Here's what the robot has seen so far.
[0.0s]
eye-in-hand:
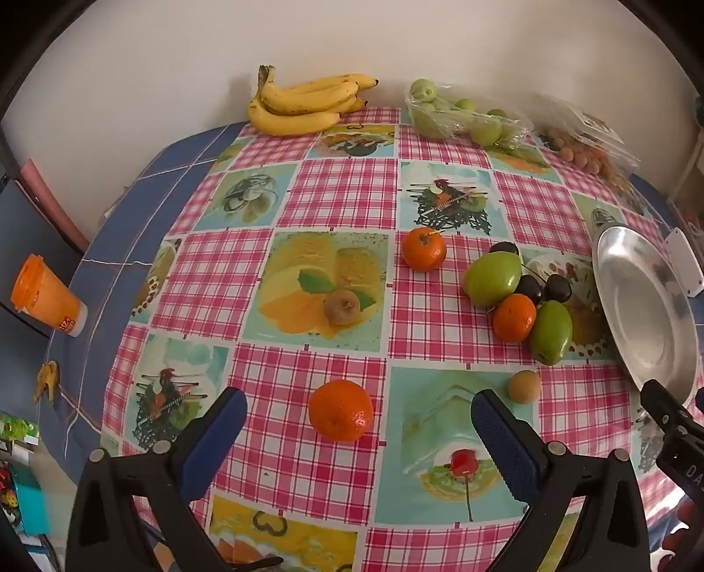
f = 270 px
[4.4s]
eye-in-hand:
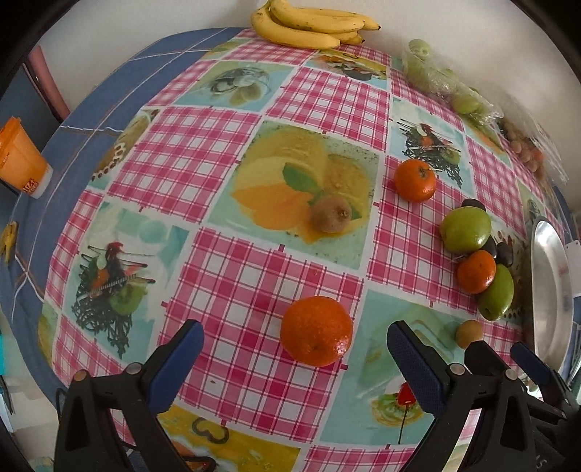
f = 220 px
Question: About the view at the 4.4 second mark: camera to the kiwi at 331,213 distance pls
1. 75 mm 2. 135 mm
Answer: 2

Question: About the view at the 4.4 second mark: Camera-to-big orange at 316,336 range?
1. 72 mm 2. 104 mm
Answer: 2

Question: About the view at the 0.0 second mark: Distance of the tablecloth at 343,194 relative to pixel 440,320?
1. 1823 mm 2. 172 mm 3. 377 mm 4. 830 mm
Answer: 2

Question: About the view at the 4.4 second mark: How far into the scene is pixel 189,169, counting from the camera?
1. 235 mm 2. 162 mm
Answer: 2

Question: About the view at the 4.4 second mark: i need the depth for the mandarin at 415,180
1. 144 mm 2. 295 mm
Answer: 1

